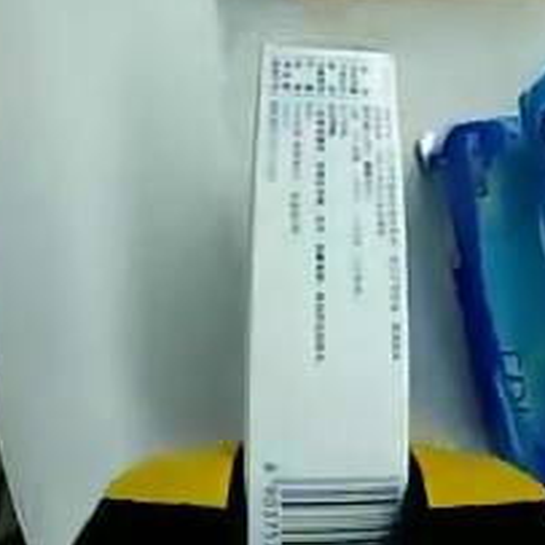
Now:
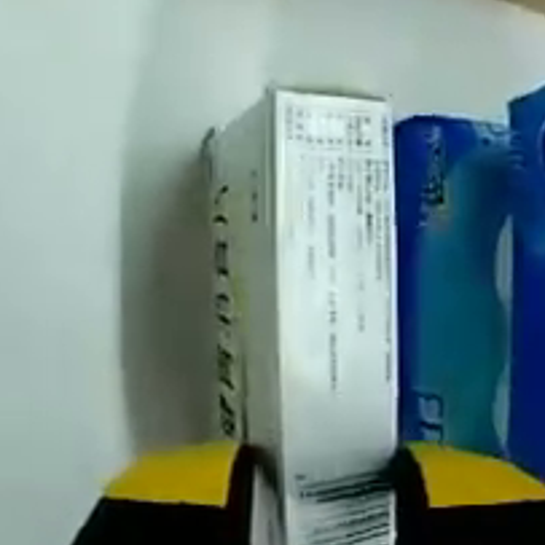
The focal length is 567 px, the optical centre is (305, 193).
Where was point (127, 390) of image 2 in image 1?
hidden
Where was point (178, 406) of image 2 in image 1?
hidden
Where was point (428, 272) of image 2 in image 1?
[489, 252]
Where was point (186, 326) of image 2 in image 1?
hidden
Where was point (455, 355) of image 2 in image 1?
[521, 316]
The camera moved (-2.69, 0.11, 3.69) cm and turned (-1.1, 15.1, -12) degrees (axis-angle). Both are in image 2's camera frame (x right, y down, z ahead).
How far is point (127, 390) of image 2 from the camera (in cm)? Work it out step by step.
Same point in image 1: hidden, so can't triangulate
Depth by eye ≈ 15.3 cm
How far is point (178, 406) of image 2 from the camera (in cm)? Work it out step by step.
Same point in image 1: hidden, so can't triangulate
Depth by eye ≈ 15.9 cm
